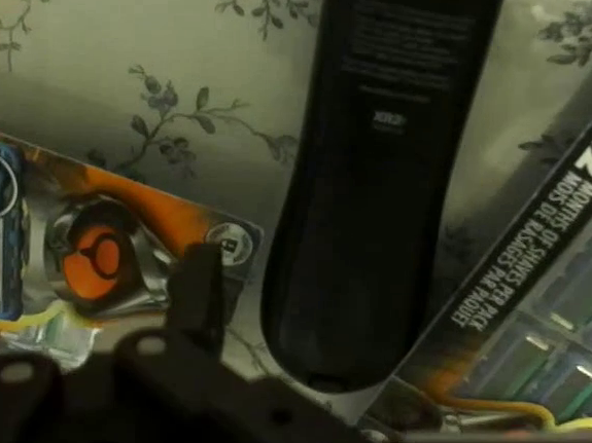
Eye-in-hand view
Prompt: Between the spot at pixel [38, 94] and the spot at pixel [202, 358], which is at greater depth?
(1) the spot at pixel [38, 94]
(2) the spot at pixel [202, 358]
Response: 1

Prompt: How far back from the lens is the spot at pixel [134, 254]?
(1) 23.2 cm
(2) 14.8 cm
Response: 1

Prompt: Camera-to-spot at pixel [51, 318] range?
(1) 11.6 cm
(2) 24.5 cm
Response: 2

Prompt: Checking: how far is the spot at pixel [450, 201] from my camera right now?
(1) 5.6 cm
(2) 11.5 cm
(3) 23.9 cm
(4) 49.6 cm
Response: 3

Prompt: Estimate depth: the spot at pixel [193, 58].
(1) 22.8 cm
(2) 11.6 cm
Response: 1

